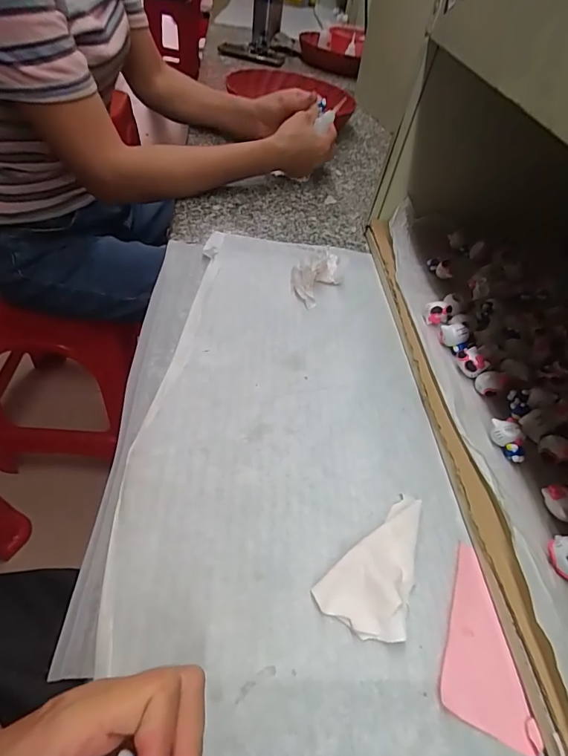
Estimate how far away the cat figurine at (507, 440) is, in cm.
33.2
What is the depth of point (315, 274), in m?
0.44
